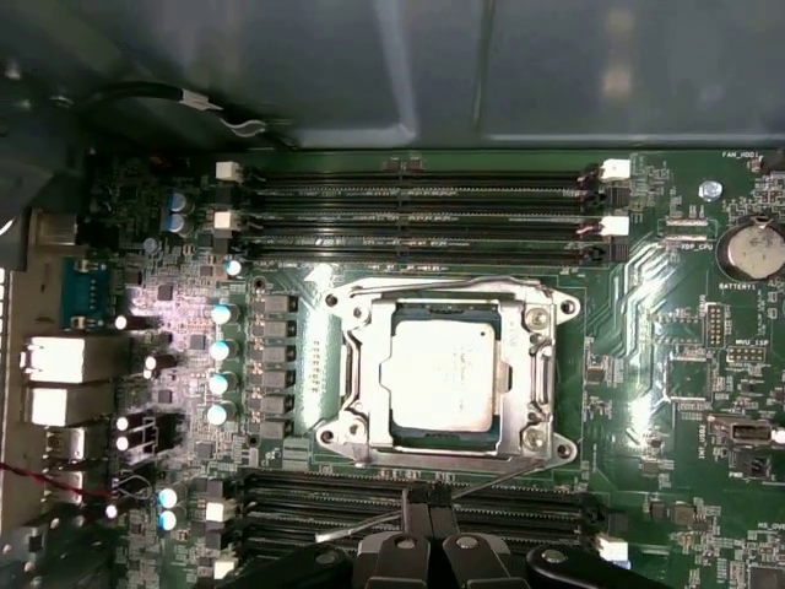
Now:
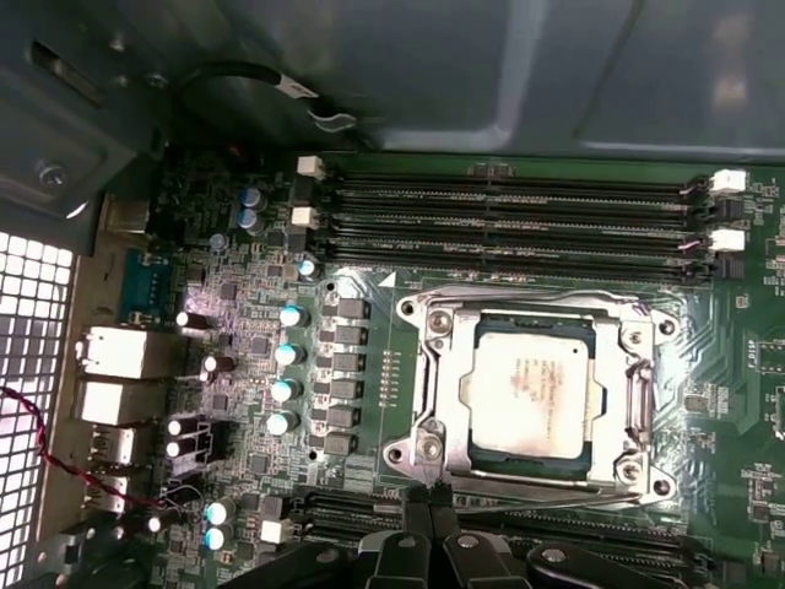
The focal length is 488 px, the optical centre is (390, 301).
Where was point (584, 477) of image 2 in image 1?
[494, 447]
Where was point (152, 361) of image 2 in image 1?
[94, 364]
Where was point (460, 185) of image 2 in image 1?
[375, 181]
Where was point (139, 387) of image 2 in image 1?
[84, 389]
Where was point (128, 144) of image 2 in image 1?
[42, 165]
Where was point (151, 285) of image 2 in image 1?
[90, 291]
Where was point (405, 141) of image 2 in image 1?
[321, 140]
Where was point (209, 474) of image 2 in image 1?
[160, 462]
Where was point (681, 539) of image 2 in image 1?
[581, 495]
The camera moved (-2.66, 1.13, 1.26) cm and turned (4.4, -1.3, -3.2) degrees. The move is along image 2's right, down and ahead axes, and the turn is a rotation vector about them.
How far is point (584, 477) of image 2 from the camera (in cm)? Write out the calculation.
Same point in image 1: (494, 447)
Lens distortion: small
With the camera's turn undone = (494, 447) rotated by (-4.4, 1.3, 3.2) degrees = (499, 496)
Shift in x = 499 − 584 = -85 px
Pixels from centre = 499 − 390 = 109 px
Depth = (focal length × move right − pixels from centre × move ahead) / shift = (488 × (-2.66) − 109 × 1.26) / (-85) = (-1298.08 − 137.34) / (-85) = -1435.42 / (-85) = 16.9 cm
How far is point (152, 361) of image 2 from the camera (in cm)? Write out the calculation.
Same point in image 1: (94, 364)
Lens distortion: small
With the camera's turn undone = (94, 364) rotated by (-4.4, 1.3, 3.2) degrees = (102, 385)
Shift in x = 102 − 152 = -50 px
Pixels from centre = 102 − 390 = -288 px
Depth = (focal length × move right − pixels from centre × move ahead) / shift = (488 × (-2.66) − (-288) × 1.26) / (-50) = (-1298.08 − (-362.88)) / (-50) = -935.2 / (-50) = 18.7 cm
